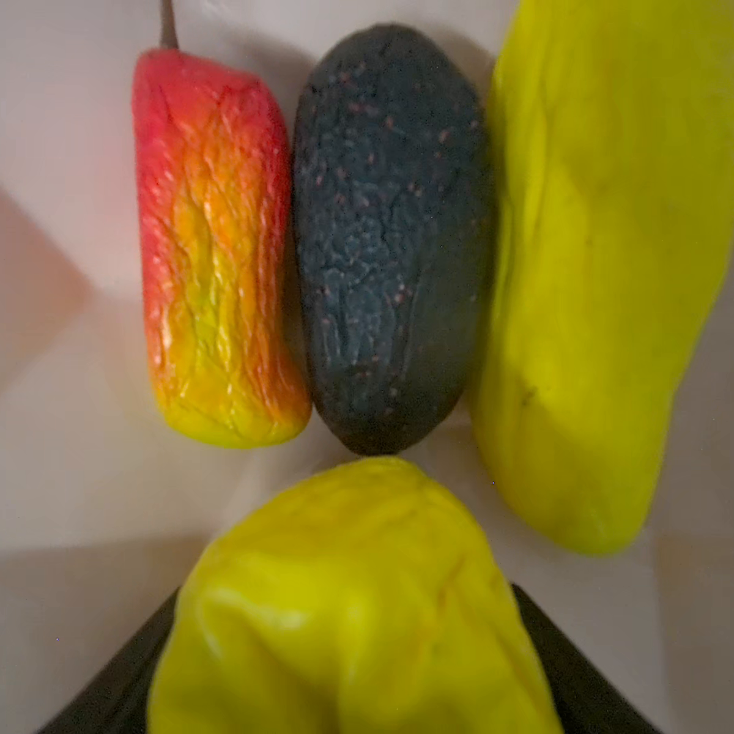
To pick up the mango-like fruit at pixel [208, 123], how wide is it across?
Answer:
3 cm.
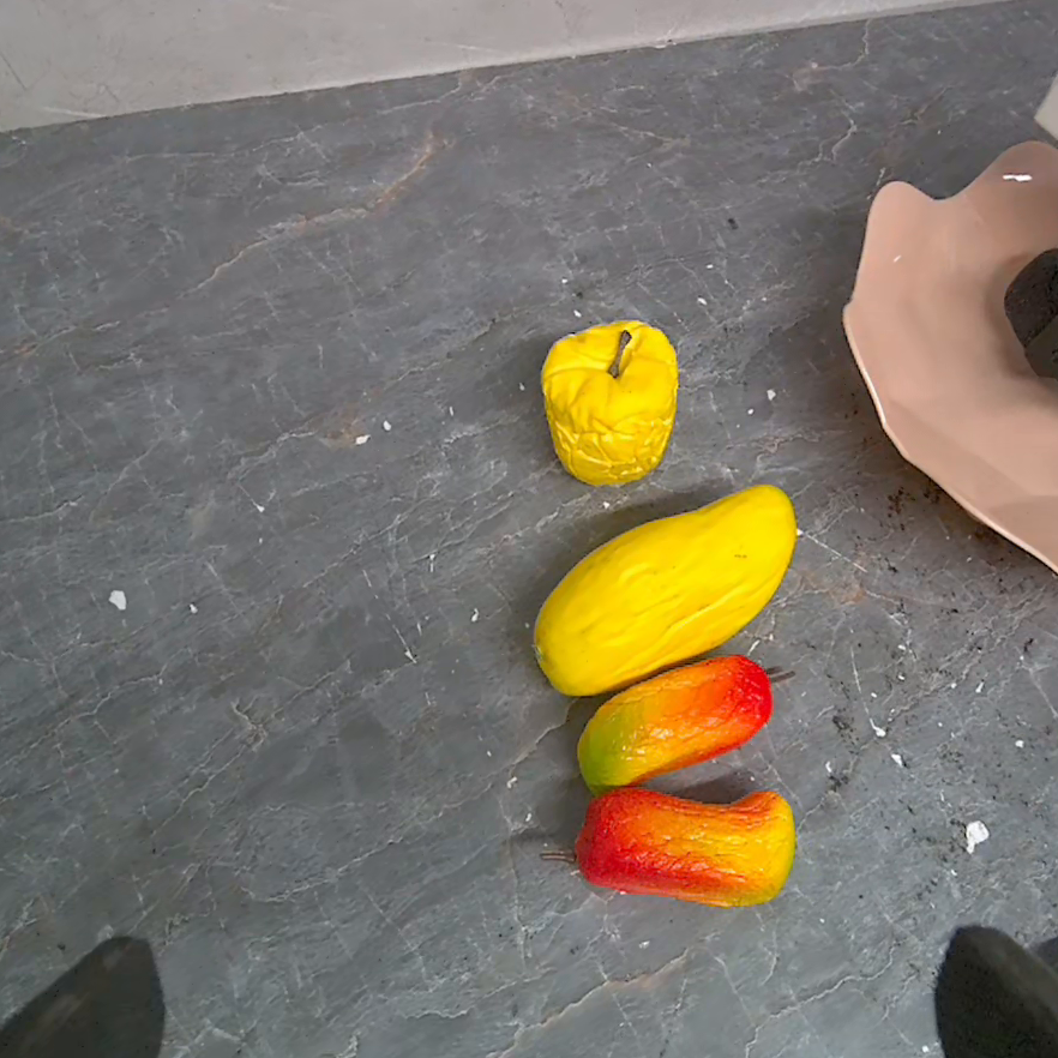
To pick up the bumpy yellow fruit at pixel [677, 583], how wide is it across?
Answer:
6 cm.
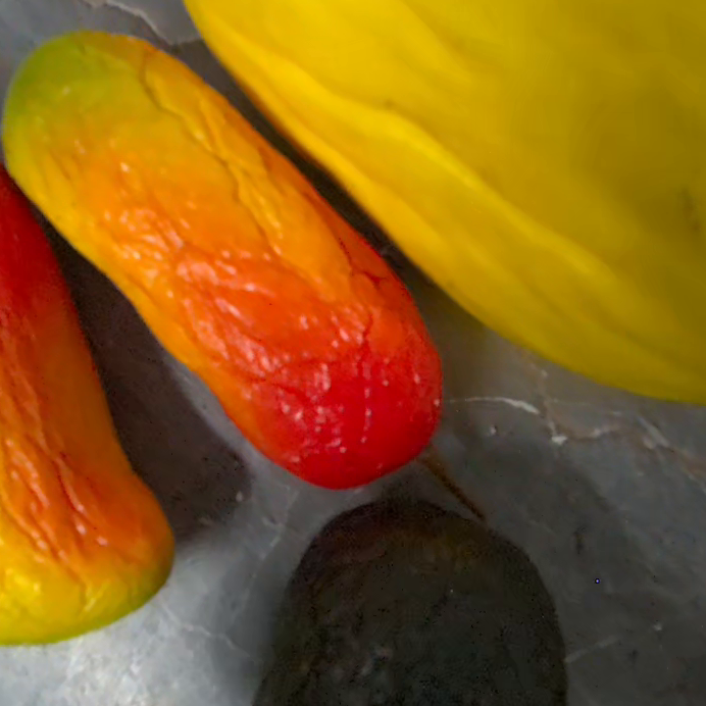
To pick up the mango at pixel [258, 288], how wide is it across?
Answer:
3 cm.
